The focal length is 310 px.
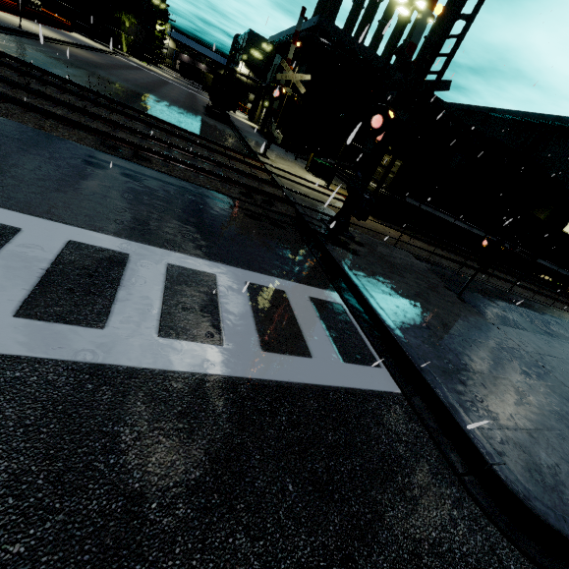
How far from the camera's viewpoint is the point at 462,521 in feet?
11.2

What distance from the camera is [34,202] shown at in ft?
17.6

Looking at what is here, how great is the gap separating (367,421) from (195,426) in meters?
2.26

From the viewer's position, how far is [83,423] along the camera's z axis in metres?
2.76

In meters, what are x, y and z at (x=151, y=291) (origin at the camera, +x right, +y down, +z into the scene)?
(-1.91, 0.10, 4.63)

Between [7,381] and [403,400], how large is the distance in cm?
481

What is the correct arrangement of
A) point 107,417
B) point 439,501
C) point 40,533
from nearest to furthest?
point 40,533, point 107,417, point 439,501

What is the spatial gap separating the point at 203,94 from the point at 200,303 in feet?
220

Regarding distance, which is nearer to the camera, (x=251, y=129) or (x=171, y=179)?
(x=171, y=179)

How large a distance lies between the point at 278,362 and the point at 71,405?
2400 mm

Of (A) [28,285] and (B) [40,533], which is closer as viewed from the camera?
(B) [40,533]

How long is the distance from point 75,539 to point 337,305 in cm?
543

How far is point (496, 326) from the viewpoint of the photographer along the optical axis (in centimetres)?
938

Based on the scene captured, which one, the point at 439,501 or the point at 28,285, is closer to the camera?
the point at 439,501

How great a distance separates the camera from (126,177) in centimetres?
802

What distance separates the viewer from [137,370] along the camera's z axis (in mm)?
3406

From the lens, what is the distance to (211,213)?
8326 millimetres

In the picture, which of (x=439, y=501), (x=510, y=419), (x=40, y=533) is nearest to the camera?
(x=40, y=533)

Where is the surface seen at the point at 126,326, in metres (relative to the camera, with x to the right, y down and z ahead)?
(-1.90, 0.51, 3.87)

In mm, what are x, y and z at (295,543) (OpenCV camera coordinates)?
(95, 2152, 2591)

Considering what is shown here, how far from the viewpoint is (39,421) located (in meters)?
2.64

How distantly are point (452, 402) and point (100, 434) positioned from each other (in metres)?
4.71

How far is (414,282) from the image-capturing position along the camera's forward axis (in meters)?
9.77
